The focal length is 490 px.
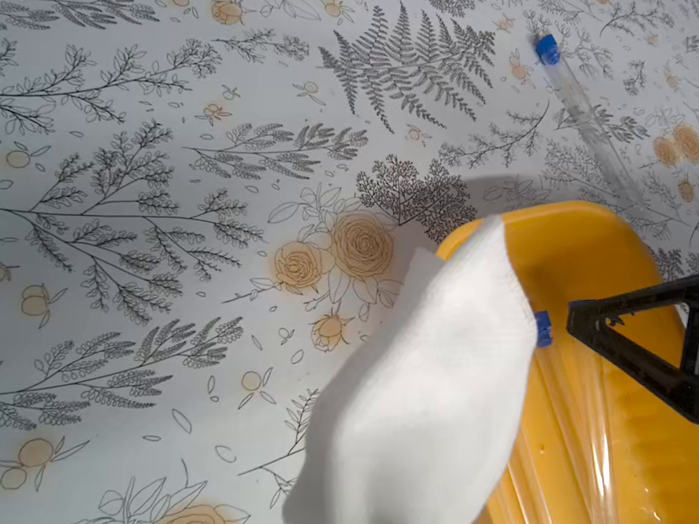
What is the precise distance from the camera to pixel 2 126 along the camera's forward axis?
26.3 centimetres

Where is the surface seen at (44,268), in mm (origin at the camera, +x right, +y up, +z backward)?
(-137, -4, -245)

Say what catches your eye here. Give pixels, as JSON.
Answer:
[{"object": "cloth", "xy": [421, 401]}]

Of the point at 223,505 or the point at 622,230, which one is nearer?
the point at 223,505

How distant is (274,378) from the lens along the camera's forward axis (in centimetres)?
25.5

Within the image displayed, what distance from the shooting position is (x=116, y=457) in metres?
0.23

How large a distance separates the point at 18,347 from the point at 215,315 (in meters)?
0.08

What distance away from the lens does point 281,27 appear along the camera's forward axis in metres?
0.34

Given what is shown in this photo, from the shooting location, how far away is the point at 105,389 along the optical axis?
0.23 metres

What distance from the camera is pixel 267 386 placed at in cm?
25.3

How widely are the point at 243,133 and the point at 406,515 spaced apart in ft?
0.82

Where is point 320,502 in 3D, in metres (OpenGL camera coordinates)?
(-0.005, -0.043, -0.093)

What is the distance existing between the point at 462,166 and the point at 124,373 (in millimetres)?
238

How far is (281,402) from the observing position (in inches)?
9.91

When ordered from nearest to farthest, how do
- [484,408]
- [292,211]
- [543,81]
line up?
[484,408]
[292,211]
[543,81]

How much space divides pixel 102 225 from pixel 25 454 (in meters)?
0.10

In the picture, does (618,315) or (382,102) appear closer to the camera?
(618,315)

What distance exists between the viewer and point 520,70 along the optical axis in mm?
395
